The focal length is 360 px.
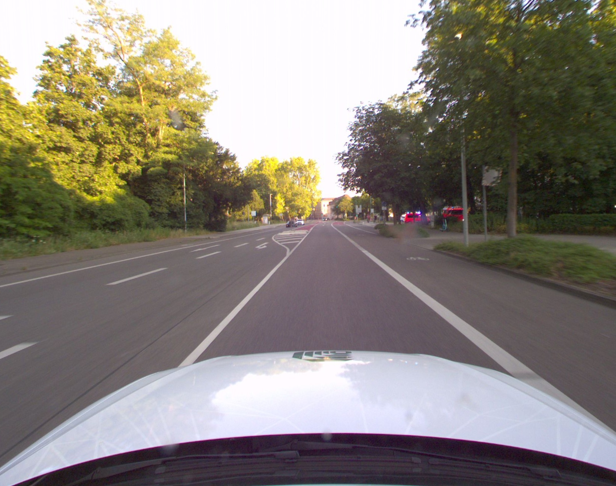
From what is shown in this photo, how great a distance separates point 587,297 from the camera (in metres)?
6.69

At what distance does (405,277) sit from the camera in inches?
353

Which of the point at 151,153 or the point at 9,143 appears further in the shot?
the point at 151,153

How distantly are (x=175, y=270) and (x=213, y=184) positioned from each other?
108ft

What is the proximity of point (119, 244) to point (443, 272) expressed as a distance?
22.4m

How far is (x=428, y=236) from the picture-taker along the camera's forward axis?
24353 millimetres

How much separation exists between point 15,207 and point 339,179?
22207 millimetres

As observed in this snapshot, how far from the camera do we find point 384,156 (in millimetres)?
30861

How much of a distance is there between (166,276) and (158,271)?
1278 millimetres

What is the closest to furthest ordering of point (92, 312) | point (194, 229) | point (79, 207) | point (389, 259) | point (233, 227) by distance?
point (92, 312), point (389, 259), point (79, 207), point (194, 229), point (233, 227)

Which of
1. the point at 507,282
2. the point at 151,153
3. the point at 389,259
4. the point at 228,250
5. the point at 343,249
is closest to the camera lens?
the point at 507,282

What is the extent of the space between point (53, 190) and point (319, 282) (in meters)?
17.8

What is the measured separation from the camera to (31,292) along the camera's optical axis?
350 inches

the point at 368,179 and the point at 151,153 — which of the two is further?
the point at 151,153

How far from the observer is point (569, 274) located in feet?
26.1

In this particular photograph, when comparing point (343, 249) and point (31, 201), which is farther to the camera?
point (31, 201)

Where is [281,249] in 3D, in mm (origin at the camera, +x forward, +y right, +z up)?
(17625, -1242, -282)

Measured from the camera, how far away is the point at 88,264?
599 inches

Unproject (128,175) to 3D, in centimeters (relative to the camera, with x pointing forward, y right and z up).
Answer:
(3399, -1687, 628)

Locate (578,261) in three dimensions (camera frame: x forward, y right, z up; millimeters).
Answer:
(8068, 6136, -391)

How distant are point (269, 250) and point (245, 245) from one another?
5.13 m

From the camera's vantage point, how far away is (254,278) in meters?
9.18

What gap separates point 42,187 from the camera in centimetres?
2123
